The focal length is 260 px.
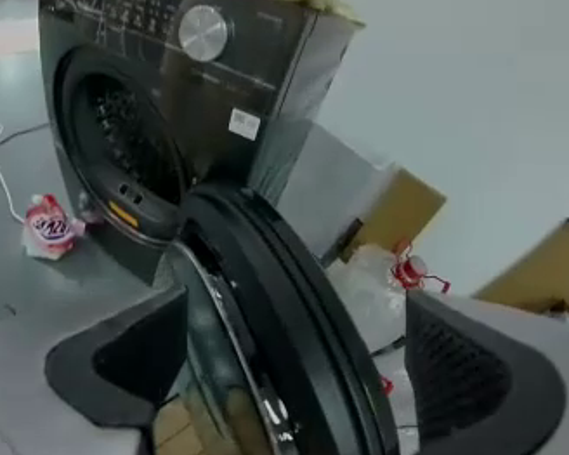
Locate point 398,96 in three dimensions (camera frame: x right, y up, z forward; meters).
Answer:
(0.409, 0.448, 0.798)

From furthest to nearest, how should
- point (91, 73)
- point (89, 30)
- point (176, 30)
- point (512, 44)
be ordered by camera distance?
1. point (512, 44)
2. point (91, 73)
3. point (89, 30)
4. point (176, 30)

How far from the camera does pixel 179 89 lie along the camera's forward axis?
305 mm

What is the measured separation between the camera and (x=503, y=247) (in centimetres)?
79.1

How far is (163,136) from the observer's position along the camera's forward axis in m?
0.380

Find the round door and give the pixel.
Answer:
[290, 355]

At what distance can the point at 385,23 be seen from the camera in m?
0.687

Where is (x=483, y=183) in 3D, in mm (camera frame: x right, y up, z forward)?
(669, 117, 749)

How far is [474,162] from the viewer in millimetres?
738

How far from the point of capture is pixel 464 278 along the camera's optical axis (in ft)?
3.101

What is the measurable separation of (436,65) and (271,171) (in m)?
0.679

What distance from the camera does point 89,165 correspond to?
1.954ft

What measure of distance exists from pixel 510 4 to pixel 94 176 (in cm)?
128.9

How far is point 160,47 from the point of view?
0.269m

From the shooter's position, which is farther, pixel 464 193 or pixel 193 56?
pixel 464 193

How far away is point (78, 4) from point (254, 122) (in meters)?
0.374

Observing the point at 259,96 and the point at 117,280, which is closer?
the point at 259,96

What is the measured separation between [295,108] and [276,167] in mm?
164
